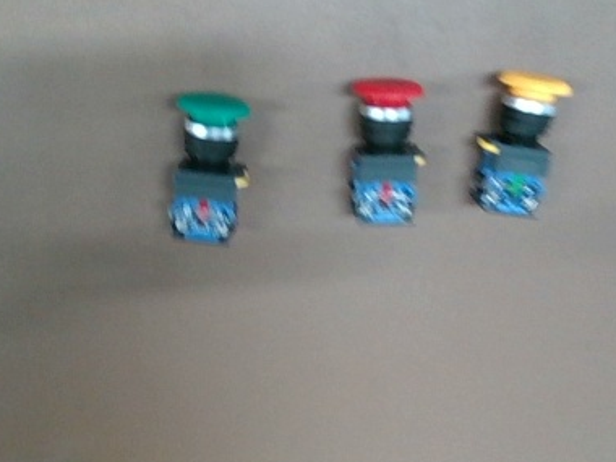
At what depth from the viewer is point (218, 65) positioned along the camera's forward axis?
0.349m

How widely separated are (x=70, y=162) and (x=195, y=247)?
8.4 cm

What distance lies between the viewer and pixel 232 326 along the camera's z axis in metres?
0.400

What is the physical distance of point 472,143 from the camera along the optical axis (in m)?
0.371

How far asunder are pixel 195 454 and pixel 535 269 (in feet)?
0.857

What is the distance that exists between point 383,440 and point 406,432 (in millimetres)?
17

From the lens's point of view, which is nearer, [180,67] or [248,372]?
[180,67]

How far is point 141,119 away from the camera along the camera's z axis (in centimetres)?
35.7

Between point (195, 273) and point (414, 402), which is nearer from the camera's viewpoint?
point (195, 273)

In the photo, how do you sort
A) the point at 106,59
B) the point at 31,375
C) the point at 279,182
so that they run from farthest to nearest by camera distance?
the point at 31,375 → the point at 279,182 → the point at 106,59

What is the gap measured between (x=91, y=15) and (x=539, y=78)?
241 mm

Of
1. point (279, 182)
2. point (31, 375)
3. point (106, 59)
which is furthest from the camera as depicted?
point (31, 375)

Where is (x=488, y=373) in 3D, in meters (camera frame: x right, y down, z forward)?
(0.125, 0.098, 0.422)

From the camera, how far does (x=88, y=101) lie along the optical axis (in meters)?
0.352

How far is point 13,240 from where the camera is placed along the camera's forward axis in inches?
14.76

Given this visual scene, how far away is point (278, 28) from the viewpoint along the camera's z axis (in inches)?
13.57

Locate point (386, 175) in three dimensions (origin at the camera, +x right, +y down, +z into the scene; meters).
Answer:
(0.043, -0.030, 0.344)

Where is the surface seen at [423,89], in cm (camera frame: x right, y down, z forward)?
(6.7, -8.0, 35.9)

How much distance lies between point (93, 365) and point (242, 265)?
0.117m

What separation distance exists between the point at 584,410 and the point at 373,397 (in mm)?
157

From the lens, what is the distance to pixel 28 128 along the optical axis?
13.98 inches

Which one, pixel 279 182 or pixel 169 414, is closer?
pixel 279 182

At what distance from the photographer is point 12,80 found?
1.137ft
